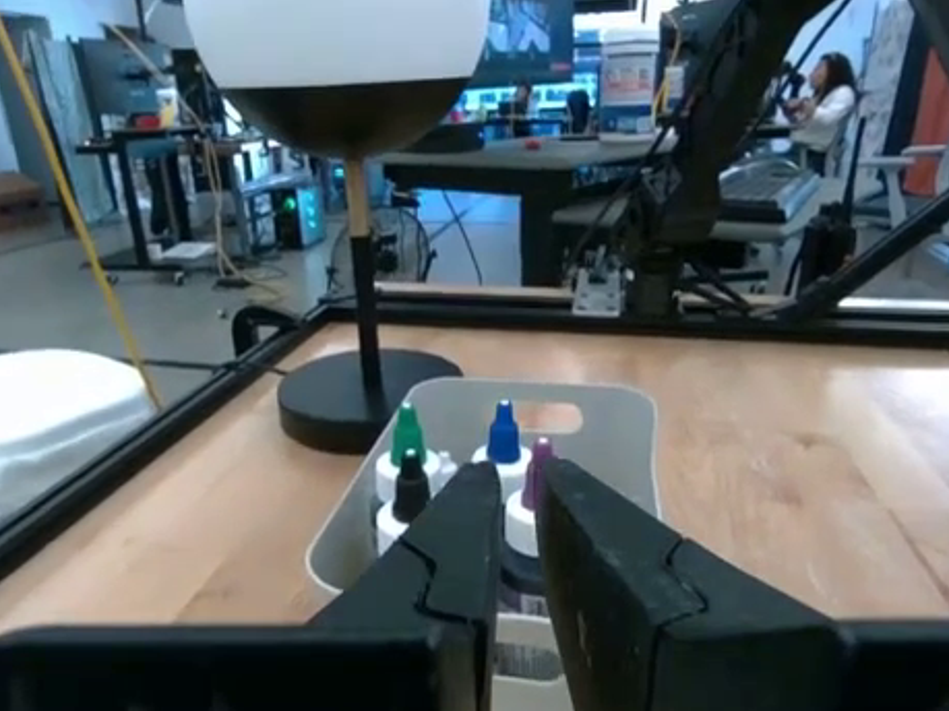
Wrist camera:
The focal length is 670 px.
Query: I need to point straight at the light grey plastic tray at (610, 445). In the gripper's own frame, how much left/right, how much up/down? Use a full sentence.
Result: It's 3.3 inches right and 4.9 inches down in the gripper's frame.
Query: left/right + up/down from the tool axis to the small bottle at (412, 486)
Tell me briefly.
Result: I'd say 0.9 inches left and 2.7 inches down.
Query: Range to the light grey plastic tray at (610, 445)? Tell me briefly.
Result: The light grey plastic tray sits about 15.2 inches away.
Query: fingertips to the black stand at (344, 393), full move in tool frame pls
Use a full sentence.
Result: Move the gripper 3.7 inches left, 5.9 inches down and 15.3 inches forward.
